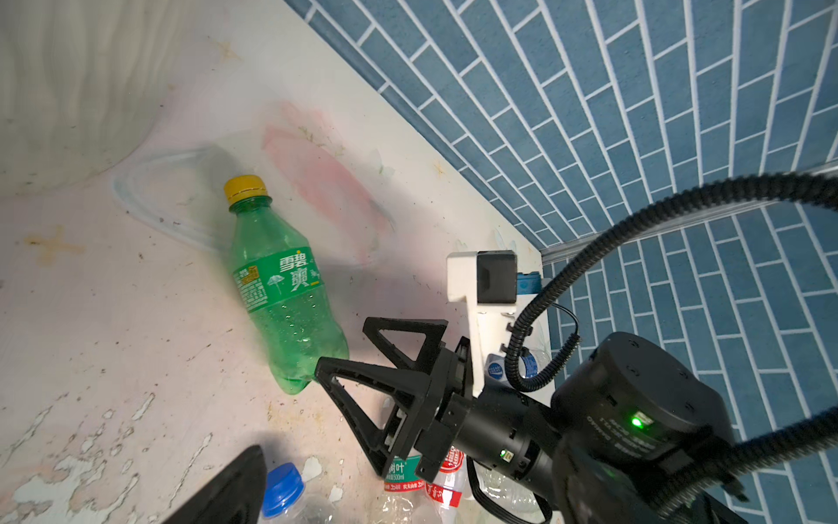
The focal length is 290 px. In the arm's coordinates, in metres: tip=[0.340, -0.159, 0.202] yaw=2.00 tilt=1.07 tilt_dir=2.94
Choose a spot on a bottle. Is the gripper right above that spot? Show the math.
Bottle: at (272, 264)
Going straight down, the gripper lands at: (214, 422)
Error right in the image ≈ 0.002 m
Error up in the image ≈ 0.101 m
Image right, in the arm's axes = (cos(yaw), sin(yaw)) = (cos(2.00), sin(2.00)) = (-0.416, 0.909)
Image up, in the arm's axes = (-sin(yaw), cos(yaw)) = (-0.909, -0.416)
Move = error right × image right + error up × image up = 0.002 × (-0.416, 0.909) + 0.101 × (-0.909, -0.416) = (-0.093, -0.040) m
Goal = tip + move = (0.340, -0.159) + (-0.093, -0.040) = (0.247, -0.199) m
Length of the move = √((-0.093)² + (-0.040)²) = 0.101 m
Lined up (within 0.02 m)? 0.101 ≥ 0.02, so no
